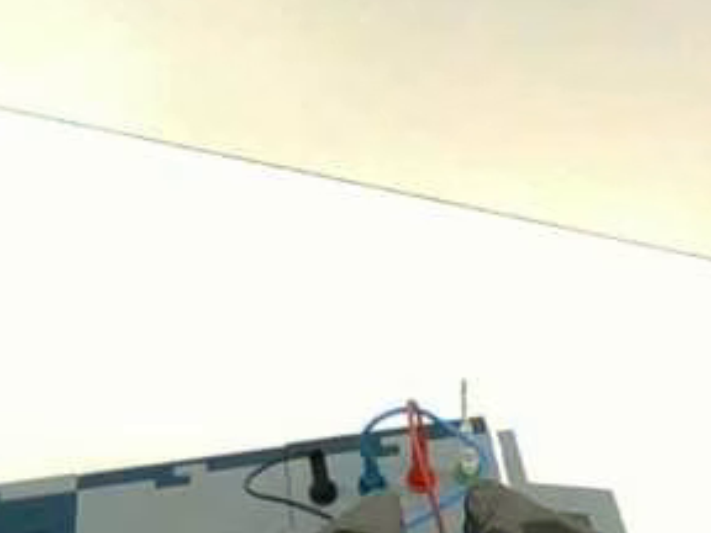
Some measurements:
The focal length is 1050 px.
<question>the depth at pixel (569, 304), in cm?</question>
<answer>About 65.2 cm.</answer>
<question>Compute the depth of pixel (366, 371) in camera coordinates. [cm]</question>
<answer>About 61.9 cm.</answer>
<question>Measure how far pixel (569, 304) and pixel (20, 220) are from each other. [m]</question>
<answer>About 0.382 m.</answer>
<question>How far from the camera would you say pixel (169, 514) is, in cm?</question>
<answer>About 45.9 cm.</answer>
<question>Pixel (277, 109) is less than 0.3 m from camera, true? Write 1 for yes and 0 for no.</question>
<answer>0</answer>
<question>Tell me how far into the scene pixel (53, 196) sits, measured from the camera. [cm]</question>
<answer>About 75.8 cm.</answer>
